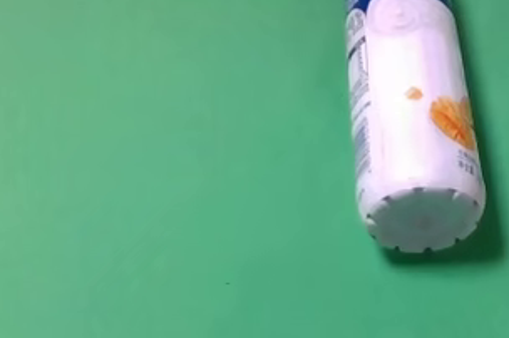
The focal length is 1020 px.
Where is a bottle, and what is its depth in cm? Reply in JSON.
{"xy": [412, 117], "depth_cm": 34.0}
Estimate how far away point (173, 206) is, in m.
0.39
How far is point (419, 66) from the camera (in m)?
0.35
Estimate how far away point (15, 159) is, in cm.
39.5
